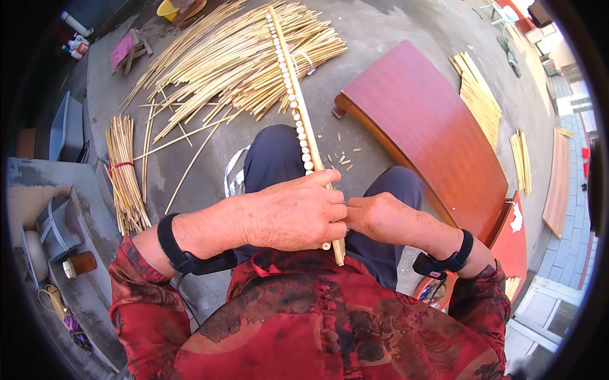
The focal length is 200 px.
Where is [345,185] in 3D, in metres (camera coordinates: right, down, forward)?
(0.154, -0.011, 0.739)

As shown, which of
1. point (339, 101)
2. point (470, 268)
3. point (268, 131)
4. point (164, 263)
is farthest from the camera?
point (339, 101)

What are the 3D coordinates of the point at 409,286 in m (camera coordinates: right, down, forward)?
(0.496, 0.465, 0.744)

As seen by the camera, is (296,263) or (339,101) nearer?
(296,263)

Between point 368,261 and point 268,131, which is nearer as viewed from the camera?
point 268,131

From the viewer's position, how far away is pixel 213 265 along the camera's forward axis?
0.217 meters

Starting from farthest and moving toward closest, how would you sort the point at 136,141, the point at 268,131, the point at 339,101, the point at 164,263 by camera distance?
the point at 136,141 > the point at 339,101 > the point at 268,131 > the point at 164,263

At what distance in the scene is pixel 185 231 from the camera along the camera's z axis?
17.6cm

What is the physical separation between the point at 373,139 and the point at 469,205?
495mm

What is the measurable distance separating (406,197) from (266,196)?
0.318 m

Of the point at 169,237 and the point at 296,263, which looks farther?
the point at 296,263

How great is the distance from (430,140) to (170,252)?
73.7cm

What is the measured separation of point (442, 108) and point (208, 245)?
0.808 metres

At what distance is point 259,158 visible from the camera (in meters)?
0.324

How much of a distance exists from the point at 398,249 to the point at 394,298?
0.612 feet

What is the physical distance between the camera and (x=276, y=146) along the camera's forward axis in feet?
1.047

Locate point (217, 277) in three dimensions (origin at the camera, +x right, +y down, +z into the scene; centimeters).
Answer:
(-38.1, 39.1, 73.0)

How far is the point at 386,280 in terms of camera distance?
377 mm

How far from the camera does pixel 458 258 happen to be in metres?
0.207

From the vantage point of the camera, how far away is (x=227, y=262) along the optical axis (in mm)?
228

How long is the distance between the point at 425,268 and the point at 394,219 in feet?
0.385

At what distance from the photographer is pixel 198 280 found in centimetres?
71.5

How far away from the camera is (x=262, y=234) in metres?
0.194
